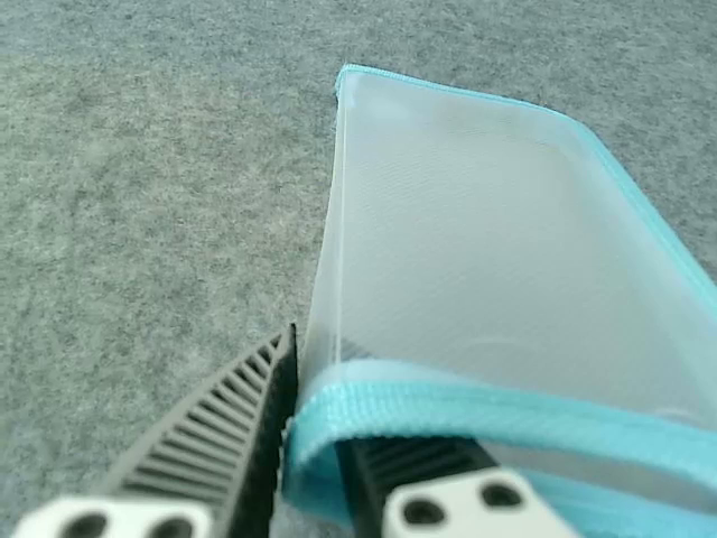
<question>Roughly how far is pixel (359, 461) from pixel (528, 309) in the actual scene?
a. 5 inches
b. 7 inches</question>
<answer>a.</answer>
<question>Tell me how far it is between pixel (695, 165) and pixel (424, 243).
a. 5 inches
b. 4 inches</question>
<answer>a.</answer>
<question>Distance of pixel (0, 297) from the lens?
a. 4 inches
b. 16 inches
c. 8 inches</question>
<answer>c.</answer>
